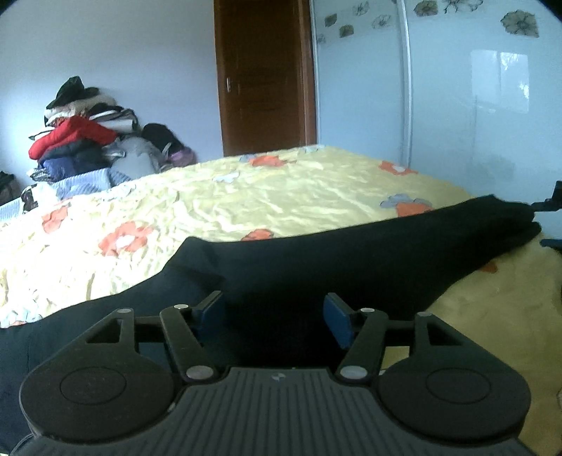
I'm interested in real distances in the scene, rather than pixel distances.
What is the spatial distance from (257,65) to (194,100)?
26.68 inches

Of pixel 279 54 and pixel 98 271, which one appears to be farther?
pixel 279 54

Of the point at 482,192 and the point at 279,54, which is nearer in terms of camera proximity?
the point at 482,192

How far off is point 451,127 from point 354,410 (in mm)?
935

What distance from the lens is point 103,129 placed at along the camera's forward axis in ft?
4.71

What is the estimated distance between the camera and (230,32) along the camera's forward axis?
1825mm

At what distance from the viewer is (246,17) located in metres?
1.79

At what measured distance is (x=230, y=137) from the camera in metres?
2.29

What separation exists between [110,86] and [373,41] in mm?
2106

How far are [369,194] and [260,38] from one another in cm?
237.3

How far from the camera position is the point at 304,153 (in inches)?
27.64

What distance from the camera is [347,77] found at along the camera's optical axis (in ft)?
3.62

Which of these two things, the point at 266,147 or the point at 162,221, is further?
the point at 266,147

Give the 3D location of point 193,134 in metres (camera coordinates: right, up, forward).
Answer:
(-0.801, 0.948, 2.185)

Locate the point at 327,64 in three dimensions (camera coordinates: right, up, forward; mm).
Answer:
(265, 968, 1211)

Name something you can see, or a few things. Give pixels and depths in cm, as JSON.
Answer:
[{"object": "yellow bedspread", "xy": [246, 196], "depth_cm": 45.3}, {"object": "wooden door", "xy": [263, 77], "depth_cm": 214.0}]

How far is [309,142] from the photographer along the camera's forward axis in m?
1.59

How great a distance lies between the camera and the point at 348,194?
1.435 feet
